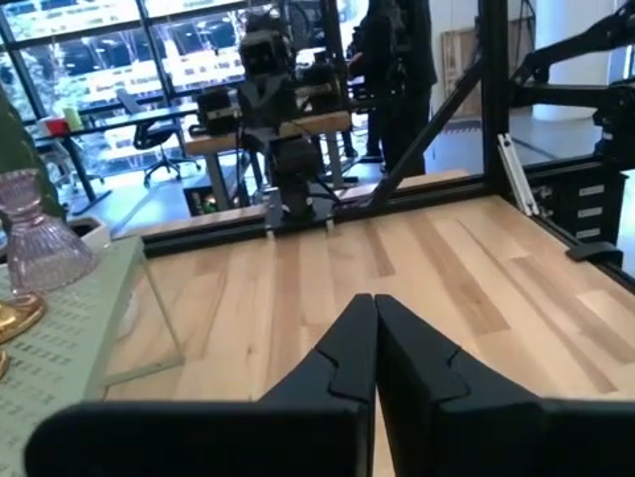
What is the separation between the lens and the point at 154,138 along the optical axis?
4469 millimetres

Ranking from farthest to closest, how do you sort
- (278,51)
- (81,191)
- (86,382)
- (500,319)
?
(81,191) → (278,51) → (500,319) → (86,382)

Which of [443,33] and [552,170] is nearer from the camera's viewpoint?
[552,170]

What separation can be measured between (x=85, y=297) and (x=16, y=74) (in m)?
4.919

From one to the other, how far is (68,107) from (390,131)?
3.446m

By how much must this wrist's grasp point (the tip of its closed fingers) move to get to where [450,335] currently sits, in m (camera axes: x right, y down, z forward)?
(0.131, 0.087, 0.355)

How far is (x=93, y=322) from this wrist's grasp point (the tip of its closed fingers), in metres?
0.265

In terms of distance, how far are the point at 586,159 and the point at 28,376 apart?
0.926 meters

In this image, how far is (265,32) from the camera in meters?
0.629

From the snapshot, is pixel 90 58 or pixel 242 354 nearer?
pixel 242 354

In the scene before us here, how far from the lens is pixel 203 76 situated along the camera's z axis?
4214 millimetres

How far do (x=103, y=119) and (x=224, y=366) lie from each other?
454.1 cm

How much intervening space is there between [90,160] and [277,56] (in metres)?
4.530

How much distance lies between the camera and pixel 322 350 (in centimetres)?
7.4

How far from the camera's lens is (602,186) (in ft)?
2.627

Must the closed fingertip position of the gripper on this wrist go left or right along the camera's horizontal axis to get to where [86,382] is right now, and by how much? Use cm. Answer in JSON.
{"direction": "left", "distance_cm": 14.5}

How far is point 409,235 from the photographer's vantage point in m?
0.716

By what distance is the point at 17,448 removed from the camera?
20.9cm

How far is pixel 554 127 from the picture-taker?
163.41 inches

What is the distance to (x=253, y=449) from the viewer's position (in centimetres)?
3.6

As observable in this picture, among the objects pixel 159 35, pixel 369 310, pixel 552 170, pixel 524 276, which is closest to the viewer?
pixel 369 310

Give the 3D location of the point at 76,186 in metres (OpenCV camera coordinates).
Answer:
(-2.490, -0.539, 4.520)

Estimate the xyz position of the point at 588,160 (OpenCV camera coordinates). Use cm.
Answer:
(53.1, -15.2, 81.4)

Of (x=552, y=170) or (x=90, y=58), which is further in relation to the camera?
(x=90, y=58)

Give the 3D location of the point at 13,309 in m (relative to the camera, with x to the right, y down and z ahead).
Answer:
(-0.227, 0.053, 0.327)

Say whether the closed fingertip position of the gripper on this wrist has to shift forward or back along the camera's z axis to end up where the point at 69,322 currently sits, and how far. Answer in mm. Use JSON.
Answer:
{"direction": "forward", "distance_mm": 205}

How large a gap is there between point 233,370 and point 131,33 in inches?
175.63
